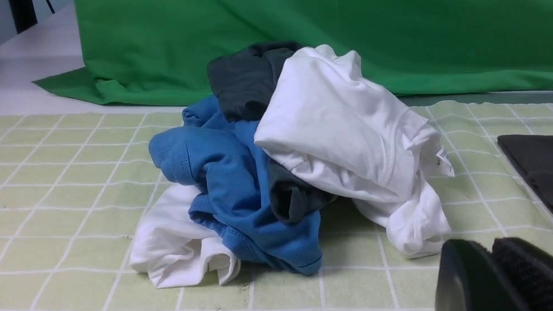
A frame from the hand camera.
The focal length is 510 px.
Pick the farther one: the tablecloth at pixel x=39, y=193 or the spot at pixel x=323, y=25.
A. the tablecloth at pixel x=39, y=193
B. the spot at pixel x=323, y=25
B

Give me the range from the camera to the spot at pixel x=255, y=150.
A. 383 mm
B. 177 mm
A

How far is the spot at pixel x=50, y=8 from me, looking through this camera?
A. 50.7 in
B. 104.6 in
A

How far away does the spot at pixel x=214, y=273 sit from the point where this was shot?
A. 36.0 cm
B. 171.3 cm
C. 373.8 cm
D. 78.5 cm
A

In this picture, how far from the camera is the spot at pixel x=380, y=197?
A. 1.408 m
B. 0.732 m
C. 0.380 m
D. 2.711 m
C

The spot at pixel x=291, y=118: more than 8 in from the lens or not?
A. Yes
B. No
A

